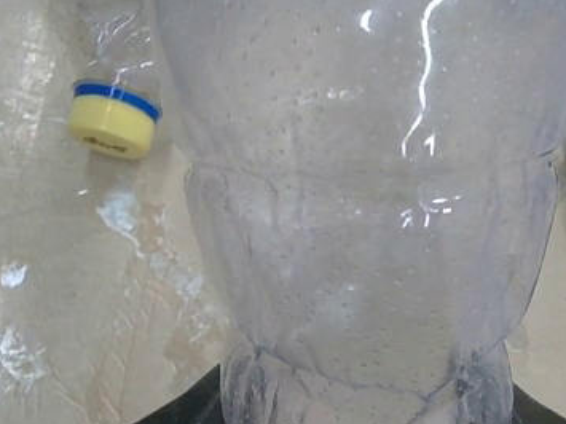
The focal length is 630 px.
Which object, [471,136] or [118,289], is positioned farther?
[118,289]

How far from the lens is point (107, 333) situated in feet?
0.845

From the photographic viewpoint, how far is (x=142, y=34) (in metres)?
0.284

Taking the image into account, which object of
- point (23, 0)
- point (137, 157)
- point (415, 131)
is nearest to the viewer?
point (415, 131)

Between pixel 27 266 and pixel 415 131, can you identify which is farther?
pixel 27 266

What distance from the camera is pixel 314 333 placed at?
7.4cm

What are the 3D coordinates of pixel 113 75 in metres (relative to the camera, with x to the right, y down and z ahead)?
(-0.068, -0.055, 0.277)

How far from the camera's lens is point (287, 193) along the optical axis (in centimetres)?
7.1

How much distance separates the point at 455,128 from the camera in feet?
0.219

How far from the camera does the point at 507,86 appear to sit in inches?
2.69

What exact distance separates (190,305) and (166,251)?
0.080 feet

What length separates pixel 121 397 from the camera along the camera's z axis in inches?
9.98

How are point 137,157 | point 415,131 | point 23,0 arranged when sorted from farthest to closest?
point 23,0
point 137,157
point 415,131

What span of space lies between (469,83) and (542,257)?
259 millimetres

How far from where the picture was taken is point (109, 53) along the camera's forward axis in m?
0.279

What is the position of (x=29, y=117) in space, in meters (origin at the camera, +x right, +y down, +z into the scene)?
(-0.099, -0.037, 0.269)

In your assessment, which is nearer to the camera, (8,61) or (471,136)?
(471,136)

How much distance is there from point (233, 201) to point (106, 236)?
0.202 meters

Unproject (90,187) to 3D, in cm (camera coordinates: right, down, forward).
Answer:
(-7.7, -0.9, 26.8)

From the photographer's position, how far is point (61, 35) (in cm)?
27.8

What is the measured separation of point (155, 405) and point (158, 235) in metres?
0.070

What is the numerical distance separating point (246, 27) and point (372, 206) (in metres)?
0.023
